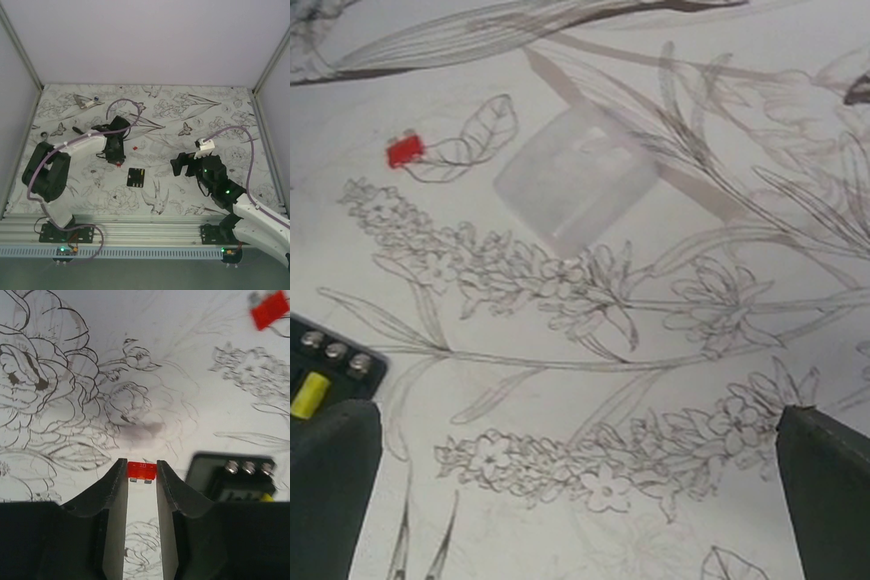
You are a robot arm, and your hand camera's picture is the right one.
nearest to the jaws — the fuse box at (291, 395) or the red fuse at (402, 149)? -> fuse box
